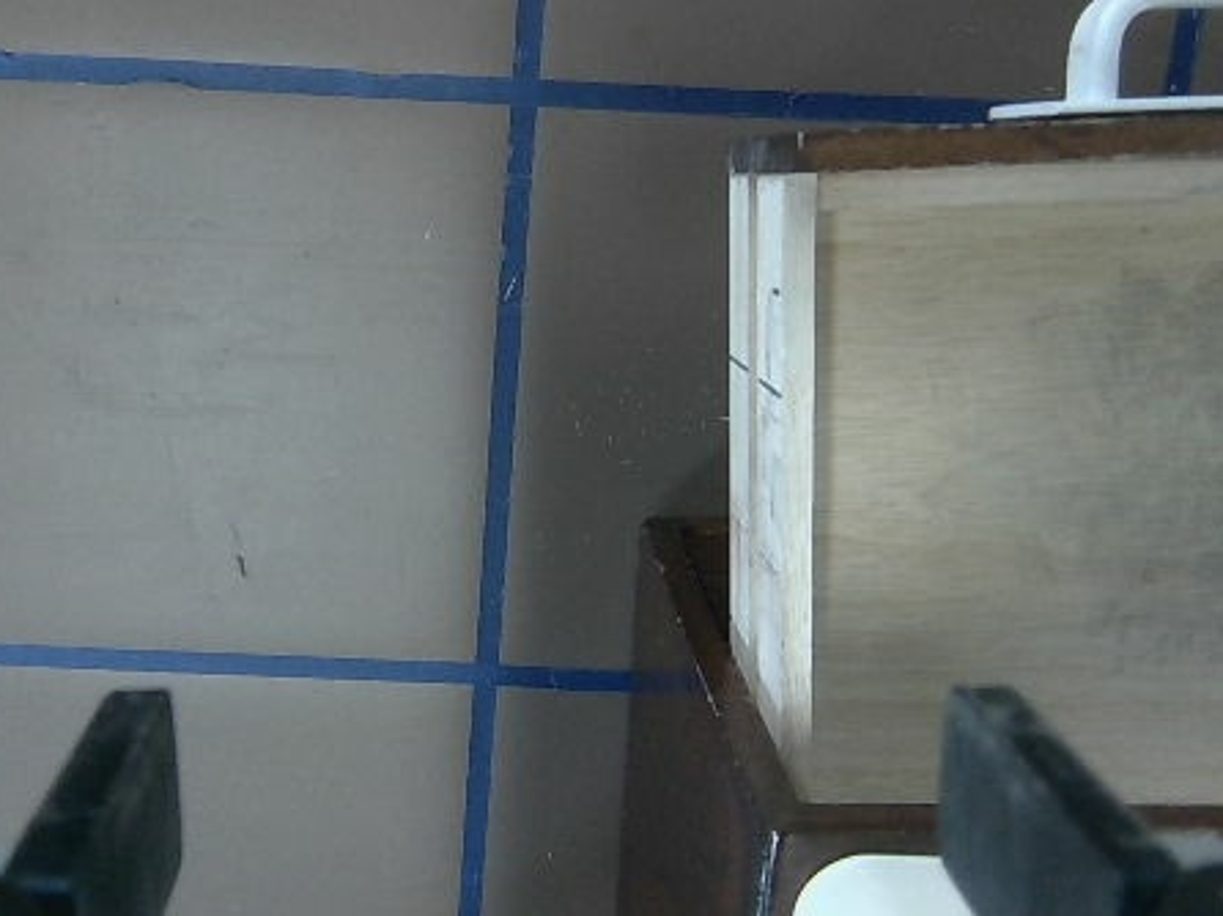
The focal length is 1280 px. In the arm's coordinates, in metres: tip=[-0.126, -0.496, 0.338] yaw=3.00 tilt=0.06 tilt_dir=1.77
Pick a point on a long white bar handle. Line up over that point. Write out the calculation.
Long white bar handle: at (1092, 61)
Spot straight below the gripper: (498, 259)
Offset right in the image ≈ 0.146 m
Offset up in the image ≈ 0.072 m
Image right, in the arm's axes = (cos(yaw), sin(yaw)) = (cos(3.00), sin(3.00)) = (-0.990, 0.141)
Image up, in the arm's axes = (-sin(yaw), cos(yaw)) = (-0.141, -0.990)
Move = offset right × image right + offset up × image up = 0.146 × (-0.990, 0.141) + 0.072 × (-0.141, -0.990) = (-0.155, -0.051) m
Target = tip + move = (-0.126, -0.496) + (-0.155, -0.051) = (-0.281, -0.547) m
Distance to move = √((-0.155)² + (-0.051)²) = 0.163 m
Lined up before the move (within 0.02 m)? 0.163 ≥ 0.02, so no
